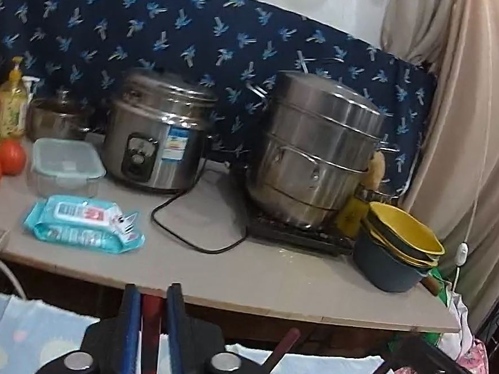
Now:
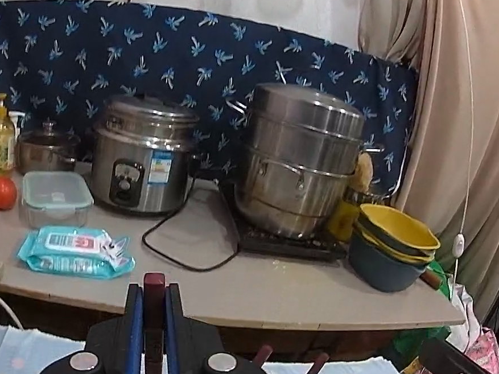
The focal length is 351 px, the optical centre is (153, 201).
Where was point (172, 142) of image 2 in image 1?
[189, 119]
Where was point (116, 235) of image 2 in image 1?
[126, 209]
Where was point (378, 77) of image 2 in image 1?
[397, 78]
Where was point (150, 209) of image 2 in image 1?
[160, 186]
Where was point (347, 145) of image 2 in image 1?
[364, 141]
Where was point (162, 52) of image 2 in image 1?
[184, 29]
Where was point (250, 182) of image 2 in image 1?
[264, 168]
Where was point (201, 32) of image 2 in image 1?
[225, 13]
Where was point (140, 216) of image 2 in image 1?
[150, 192]
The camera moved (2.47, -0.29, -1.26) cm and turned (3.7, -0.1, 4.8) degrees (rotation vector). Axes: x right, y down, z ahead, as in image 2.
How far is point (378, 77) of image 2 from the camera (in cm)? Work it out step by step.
Same point in image 1: (397, 78)
Lens distortion: too large to triangulate
Depth ≈ 89.4 cm
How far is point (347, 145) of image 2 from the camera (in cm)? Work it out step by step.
Same point in image 1: (364, 141)
Lens distortion: too large to triangulate
Depth ≈ 65.7 cm
